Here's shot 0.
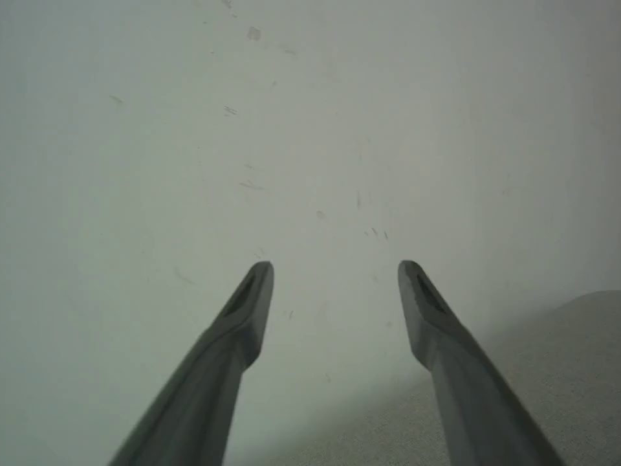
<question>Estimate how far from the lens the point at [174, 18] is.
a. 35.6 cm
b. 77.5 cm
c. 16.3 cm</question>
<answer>a</answer>
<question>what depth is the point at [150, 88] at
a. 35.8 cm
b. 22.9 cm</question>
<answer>a</answer>
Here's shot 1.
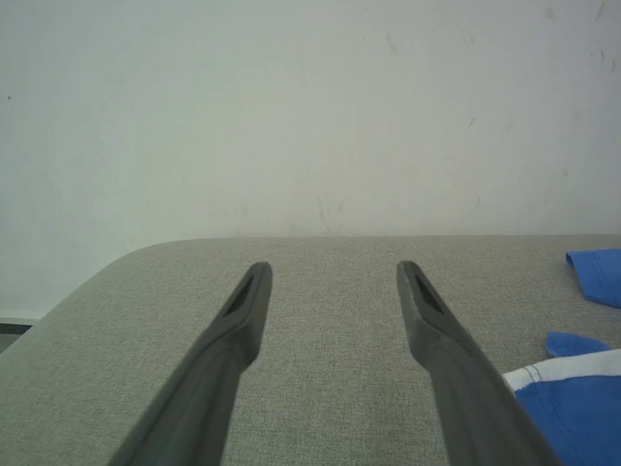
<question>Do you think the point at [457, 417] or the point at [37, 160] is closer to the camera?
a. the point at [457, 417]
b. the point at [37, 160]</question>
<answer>a</answer>
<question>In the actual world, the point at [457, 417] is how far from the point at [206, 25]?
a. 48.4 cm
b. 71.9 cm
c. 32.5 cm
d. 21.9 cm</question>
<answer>a</answer>
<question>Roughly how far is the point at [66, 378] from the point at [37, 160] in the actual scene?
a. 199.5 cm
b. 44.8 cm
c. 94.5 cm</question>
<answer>b</answer>
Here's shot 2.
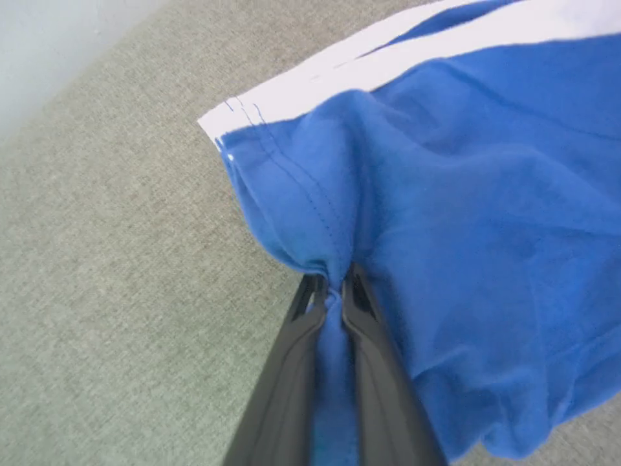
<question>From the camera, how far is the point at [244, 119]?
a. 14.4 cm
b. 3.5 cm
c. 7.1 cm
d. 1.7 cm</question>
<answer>a</answer>
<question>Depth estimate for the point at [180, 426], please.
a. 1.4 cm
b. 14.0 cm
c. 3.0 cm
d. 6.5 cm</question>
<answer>b</answer>
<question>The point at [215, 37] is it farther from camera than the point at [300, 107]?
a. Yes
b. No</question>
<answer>a</answer>
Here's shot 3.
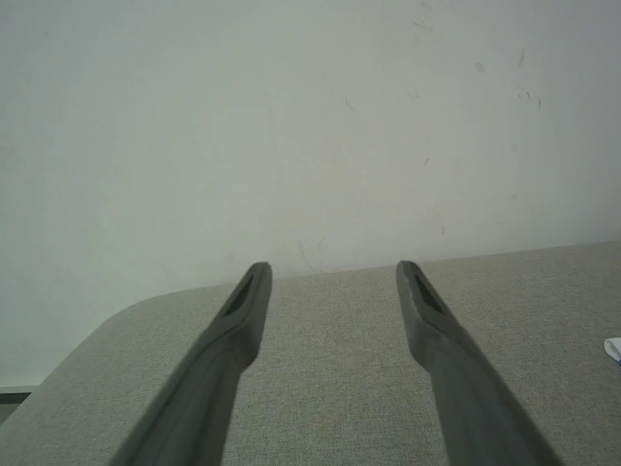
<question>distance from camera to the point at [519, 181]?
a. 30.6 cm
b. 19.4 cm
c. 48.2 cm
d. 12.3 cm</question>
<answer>c</answer>
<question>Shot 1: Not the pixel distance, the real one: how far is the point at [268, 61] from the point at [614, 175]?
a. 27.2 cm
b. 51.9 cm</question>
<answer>b</answer>
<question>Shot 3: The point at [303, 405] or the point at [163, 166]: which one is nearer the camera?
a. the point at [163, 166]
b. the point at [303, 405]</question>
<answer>b</answer>
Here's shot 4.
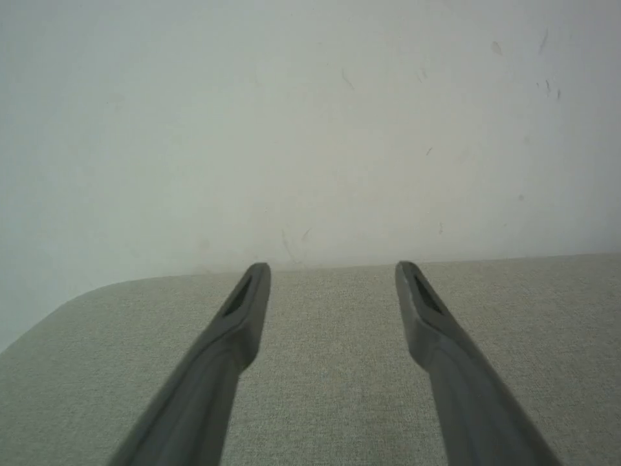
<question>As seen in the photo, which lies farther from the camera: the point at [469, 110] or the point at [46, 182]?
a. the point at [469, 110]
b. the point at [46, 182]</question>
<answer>b</answer>
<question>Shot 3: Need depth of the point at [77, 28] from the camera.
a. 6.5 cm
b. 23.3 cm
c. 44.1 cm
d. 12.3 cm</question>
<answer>c</answer>
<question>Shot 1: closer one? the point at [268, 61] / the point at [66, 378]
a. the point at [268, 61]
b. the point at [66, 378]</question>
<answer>b</answer>
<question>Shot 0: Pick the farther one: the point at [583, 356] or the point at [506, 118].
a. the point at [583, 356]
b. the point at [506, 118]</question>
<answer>b</answer>
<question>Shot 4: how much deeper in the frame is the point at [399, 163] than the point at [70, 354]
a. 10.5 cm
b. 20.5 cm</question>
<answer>a</answer>
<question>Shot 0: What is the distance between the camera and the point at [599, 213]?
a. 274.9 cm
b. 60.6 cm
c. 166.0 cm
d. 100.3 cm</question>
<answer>b</answer>
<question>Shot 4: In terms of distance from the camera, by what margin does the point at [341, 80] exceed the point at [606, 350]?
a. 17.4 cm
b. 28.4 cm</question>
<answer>a</answer>
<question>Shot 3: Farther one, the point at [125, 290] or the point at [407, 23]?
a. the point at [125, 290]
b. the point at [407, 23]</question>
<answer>a</answer>
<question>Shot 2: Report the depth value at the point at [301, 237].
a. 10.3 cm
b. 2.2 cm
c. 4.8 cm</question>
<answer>a</answer>
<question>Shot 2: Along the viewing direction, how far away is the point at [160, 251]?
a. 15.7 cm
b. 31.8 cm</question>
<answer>a</answer>
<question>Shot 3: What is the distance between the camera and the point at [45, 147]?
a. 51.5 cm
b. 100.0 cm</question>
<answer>a</answer>
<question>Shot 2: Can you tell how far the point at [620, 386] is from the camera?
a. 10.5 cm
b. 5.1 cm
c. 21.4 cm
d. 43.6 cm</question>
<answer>a</answer>
